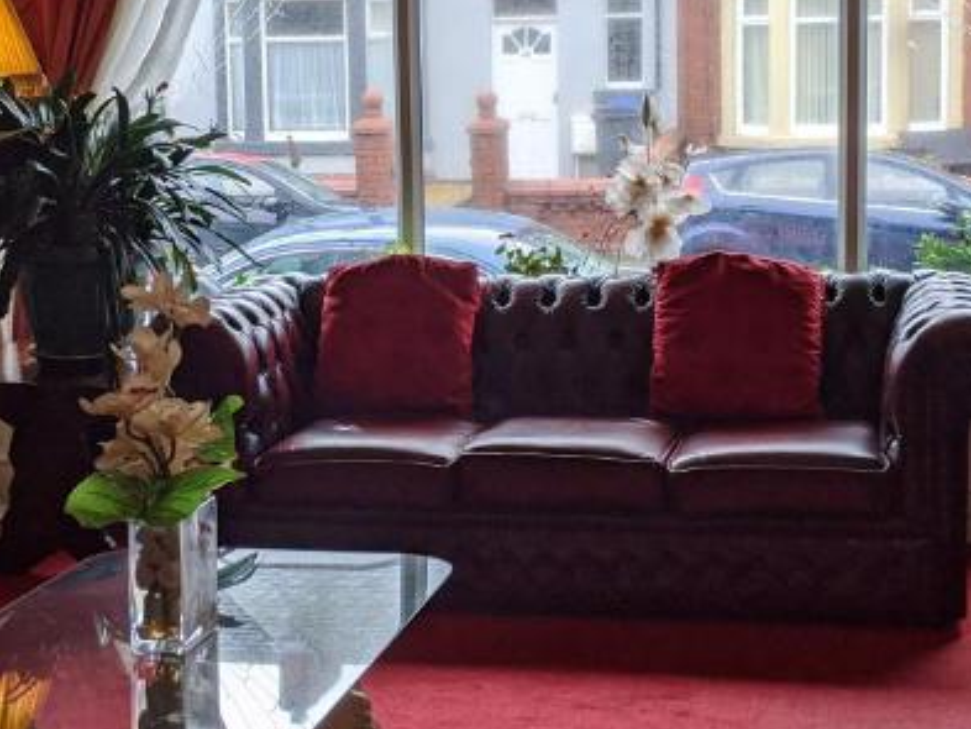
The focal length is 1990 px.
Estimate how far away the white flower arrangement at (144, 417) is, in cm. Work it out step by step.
Opposite edges: (171, 274), (125, 527)
Actual span ~ 38.8 cm
Span in pixels = sqrt((171 - 125)**2 + (527 - 274)**2) = 257 px
Distance from the camera = focal length * actual span / span in pixels = 1990 * 38.8 / 257 = 300.4 cm
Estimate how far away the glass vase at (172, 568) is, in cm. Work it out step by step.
Opposite edges: (173, 520), (178, 655)
Actual span ~ 21.2 cm
Span in pixels = sqrt((178 - 173)**2 + (655 - 520)**2) = 135 px
Distance from the camera = focal length * actual span / span in pixels = 1990 * 21.2 / 135 = 312.5 cm
